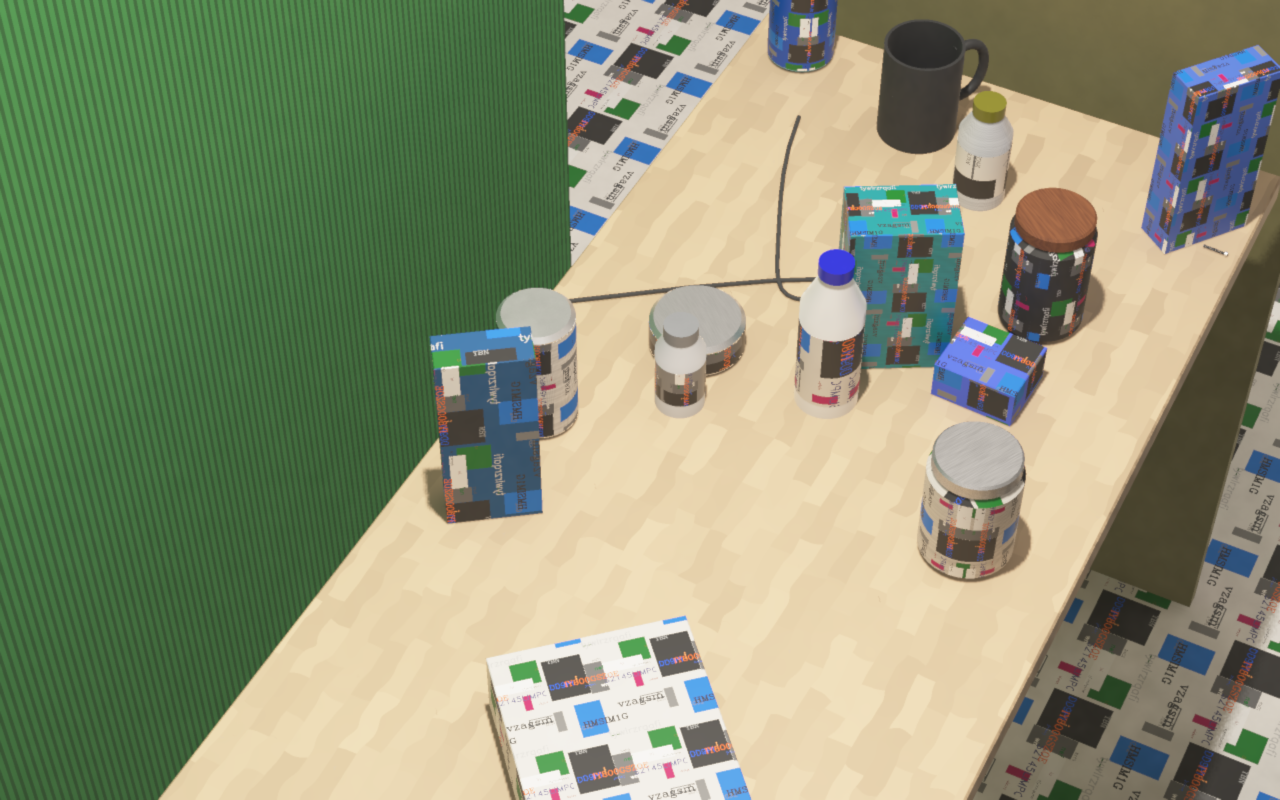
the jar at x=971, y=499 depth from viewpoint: 1.89 meters.
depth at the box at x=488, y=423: 1.92 meters.
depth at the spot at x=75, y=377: 1.97 meters.
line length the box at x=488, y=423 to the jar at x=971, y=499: 0.38 meters.
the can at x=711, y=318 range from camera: 2.11 meters.
